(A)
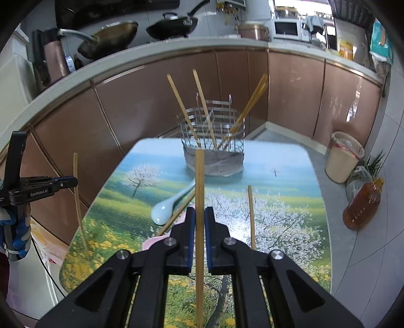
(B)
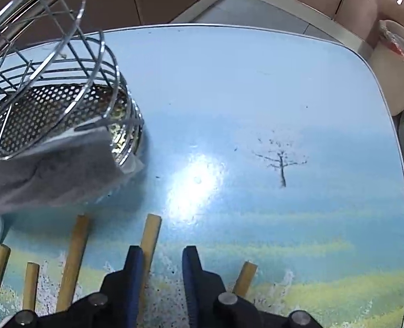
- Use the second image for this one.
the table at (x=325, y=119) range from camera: 16.4 centimetres
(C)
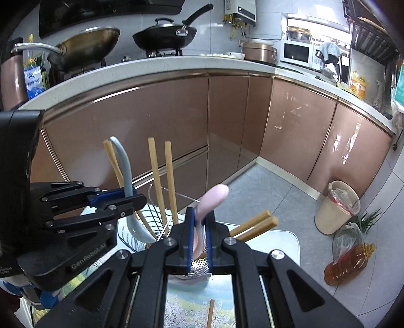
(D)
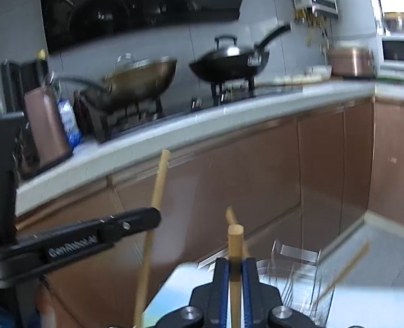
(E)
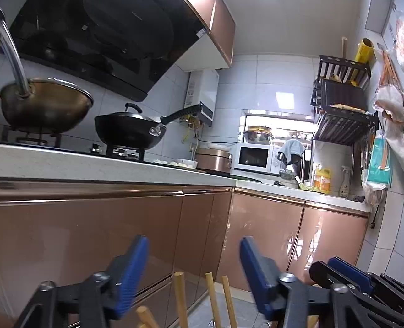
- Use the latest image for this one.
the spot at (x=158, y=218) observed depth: 52.1 centimetres
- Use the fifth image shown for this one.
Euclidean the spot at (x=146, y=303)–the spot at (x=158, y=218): 30.4 centimetres
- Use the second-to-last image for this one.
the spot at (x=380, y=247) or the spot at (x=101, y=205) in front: the spot at (x=101, y=205)
